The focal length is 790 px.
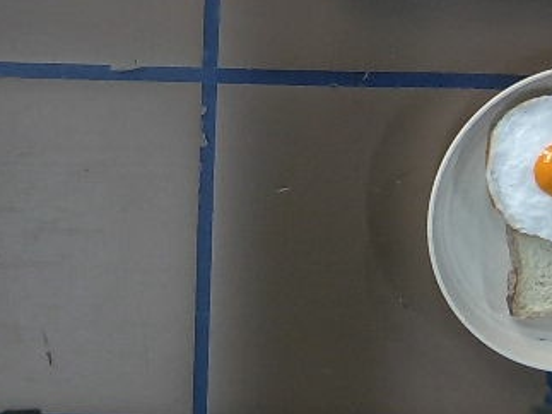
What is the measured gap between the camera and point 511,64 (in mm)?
522

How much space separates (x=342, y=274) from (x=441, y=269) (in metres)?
0.065

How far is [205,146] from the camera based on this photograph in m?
0.516

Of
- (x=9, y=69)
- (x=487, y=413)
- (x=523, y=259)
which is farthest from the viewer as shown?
(x=487, y=413)

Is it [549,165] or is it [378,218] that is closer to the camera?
[549,165]

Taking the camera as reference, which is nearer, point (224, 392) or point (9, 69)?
point (9, 69)

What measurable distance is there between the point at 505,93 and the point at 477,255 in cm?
11.1

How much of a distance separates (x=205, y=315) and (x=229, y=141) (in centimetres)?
12.0

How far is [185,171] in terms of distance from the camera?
0.518 m

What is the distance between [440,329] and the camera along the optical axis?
0.555 m

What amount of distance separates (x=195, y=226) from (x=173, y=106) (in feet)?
0.266

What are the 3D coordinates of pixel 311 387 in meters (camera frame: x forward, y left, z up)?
(0.556, -0.024, -0.122)

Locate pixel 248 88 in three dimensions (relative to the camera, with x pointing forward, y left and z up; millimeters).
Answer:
(510, 18, 77)

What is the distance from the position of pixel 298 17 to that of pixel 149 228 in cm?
16.9

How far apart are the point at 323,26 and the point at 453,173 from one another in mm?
125

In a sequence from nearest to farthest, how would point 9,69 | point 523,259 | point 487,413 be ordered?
point 9,69
point 523,259
point 487,413

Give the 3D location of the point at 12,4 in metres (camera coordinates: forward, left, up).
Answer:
(0.487, 0.168, 0.129)

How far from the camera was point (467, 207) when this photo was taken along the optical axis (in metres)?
0.528

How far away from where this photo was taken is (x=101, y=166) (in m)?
0.513

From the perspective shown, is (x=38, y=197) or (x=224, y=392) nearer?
(x=38, y=197)

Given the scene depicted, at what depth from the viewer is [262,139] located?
518 mm

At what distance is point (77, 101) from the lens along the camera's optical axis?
50.3cm

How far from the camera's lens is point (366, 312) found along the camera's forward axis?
548mm
